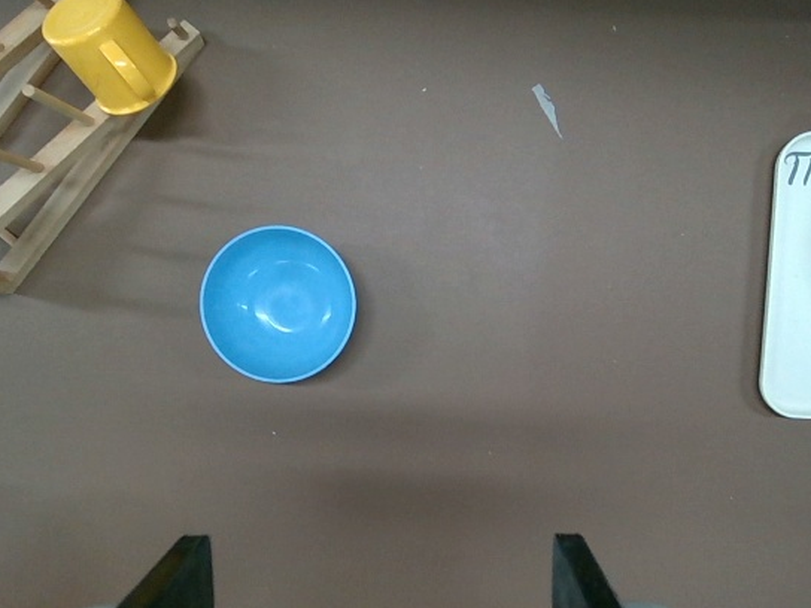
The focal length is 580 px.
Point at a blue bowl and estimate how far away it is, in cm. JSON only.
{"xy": [278, 295], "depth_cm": 53.2}
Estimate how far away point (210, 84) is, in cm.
53.8
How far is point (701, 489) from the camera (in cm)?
54.8
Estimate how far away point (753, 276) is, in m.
0.538
